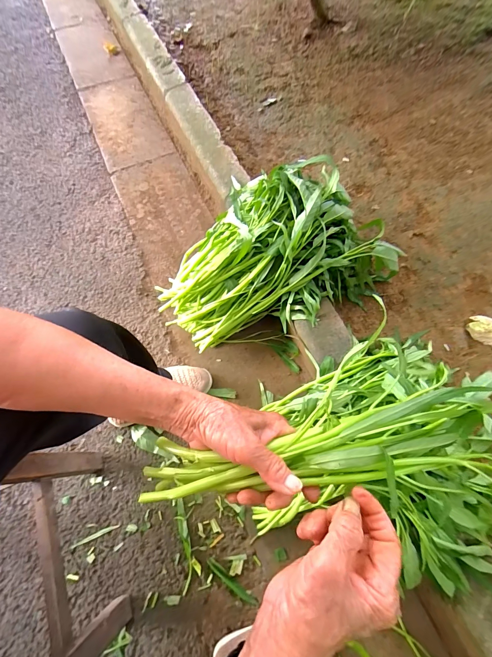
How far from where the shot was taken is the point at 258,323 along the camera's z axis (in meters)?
0.767

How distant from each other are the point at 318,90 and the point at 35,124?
1051 mm

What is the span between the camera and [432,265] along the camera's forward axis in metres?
0.772

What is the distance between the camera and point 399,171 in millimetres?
923

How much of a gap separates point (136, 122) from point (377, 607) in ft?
4.760

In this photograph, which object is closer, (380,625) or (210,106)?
(380,625)

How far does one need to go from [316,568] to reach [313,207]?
556 millimetres

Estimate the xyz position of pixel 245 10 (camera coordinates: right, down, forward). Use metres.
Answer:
(-0.001, -1.277, 1.230)

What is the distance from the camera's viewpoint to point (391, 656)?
1.758 feet

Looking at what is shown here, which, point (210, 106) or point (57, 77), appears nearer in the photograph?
point (210, 106)

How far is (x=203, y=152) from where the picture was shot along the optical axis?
87.7 centimetres

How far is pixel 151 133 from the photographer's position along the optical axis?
1.123 metres

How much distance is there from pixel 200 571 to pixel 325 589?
512 millimetres

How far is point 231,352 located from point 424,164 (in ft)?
2.732

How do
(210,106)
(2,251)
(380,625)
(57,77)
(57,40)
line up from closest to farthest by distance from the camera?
(380,625) < (2,251) < (210,106) < (57,77) < (57,40)

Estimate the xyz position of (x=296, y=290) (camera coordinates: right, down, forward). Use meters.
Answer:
(0.108, -0.080, 0.649)

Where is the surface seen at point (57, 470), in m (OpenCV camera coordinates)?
(-0.311, 0.233, 0.504)

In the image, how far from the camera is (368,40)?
114.2cm

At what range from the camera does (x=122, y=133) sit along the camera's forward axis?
111.5 centimetres

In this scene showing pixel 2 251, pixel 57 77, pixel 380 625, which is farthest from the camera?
pixel 57 77

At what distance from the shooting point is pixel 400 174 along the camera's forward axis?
3.012ft

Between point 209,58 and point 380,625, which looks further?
point 209,58

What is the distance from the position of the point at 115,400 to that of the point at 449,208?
0.987 m
